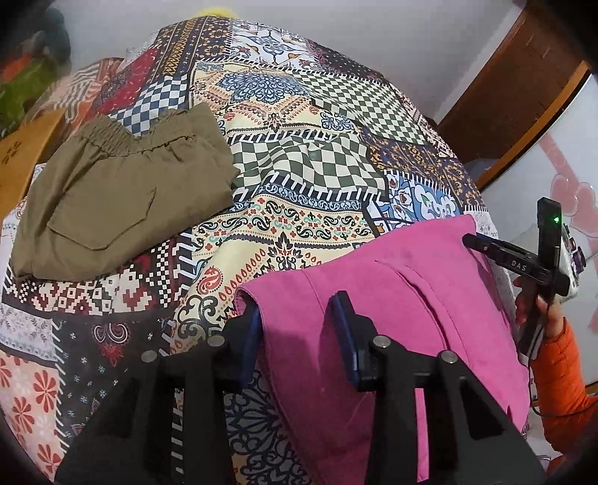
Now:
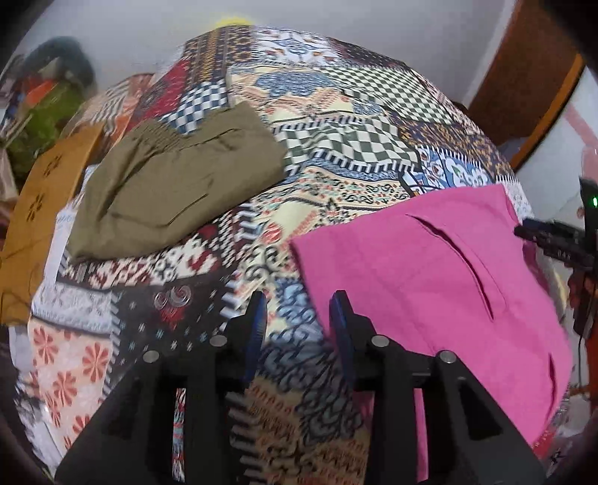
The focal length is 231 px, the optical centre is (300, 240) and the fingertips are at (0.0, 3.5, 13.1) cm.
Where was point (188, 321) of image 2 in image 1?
[126, 360]
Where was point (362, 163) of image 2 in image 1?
[323, 188]
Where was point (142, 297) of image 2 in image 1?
[82, 328]
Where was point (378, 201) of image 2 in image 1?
[336, 236]
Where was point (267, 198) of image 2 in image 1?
[210, 229]
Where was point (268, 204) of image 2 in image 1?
[211, 237]
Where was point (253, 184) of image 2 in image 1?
[196, 211]
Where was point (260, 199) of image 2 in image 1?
[203, 229]
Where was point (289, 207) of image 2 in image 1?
[233, 245]
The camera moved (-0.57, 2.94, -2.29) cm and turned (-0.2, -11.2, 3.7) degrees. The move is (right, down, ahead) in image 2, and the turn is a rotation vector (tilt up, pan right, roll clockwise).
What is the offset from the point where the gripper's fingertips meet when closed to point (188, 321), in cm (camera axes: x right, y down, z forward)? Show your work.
Same point in image 1: (126, 360)
Lens distortion: too large to triangulate
Estimated depth ≈ 15.5 cm
Right of the camera ≈ -8.7 cm
Down from the camera ≈ 6.3 cm
From the fingertips = (right, down, depth) - fingertips = (-8.7, 6.3, 15.5) - (0.0, 3.5, 13.1) = (-8.7, 2.8, 2.4) cm
Is that point where the fingertips would close? no
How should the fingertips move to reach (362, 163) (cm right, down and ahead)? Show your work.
Same point in image 1: (323, 188)
Lens distortion: too large to triangulate
Estimated depth ≈ 22.7 cm
Right of the camera ≈ 6.5 cm
Down from the camera ≈ -8.1 cm
From the fingertips = (right, down, depth) - fingertips = (6.5, -8.1, 22.7) - (0.0, 3.5, 13.1) = (6.5, -11.6, 9.6) cm
Is that point where the fingertips would close? no
